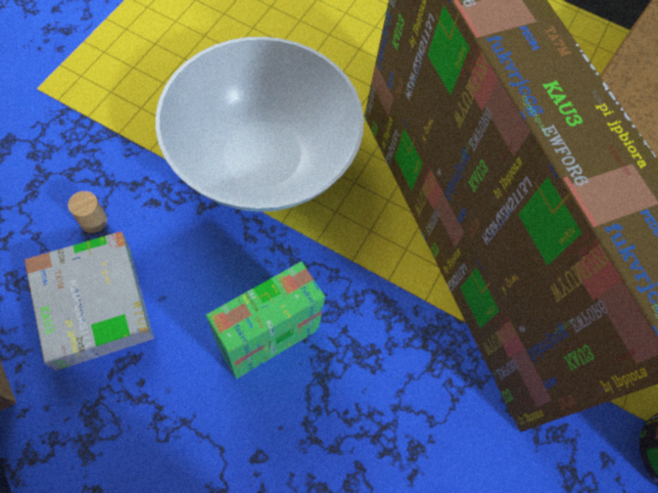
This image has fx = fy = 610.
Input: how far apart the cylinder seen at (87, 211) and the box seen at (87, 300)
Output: The straight-line distance between the cylinder seen at (87, 211) and the box seen at (87, 300) is 7.2 cm.
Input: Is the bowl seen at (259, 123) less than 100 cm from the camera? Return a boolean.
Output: true
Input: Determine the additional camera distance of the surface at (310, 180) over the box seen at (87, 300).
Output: The camera's distance to the surface at (310, 180) is greater than its distance to the box seen at (87, 300) by 6.9 cm.
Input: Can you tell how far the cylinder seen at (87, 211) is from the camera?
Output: In camera coordinates, the cylinder seen at (87, 211) has a depth of 47.1 cm.
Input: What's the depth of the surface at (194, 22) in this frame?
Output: The distance from the camera to the surface at (194, 22) is 59.4 cm.
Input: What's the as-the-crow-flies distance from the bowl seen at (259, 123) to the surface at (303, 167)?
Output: distance from the bowl seen at (259, 123) to the surface at (303, 167) is roughly 6.0 cm
